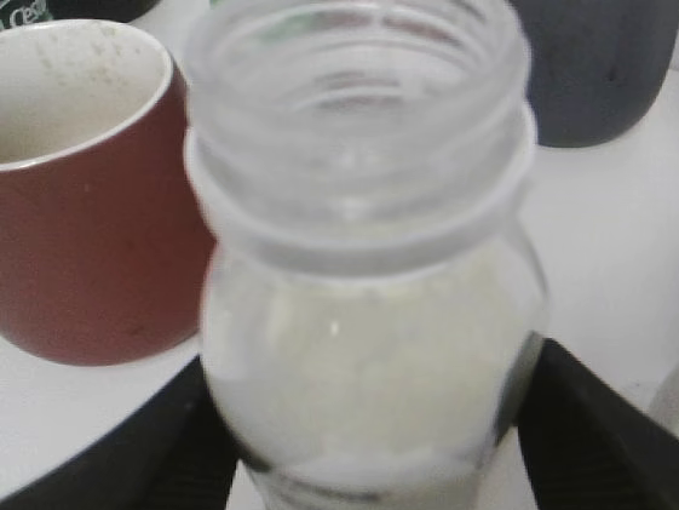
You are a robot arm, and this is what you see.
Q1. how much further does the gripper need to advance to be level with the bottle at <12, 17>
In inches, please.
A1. Approx. 6.9 inches

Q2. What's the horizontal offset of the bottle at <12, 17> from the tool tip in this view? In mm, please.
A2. Left by 152 millimeters

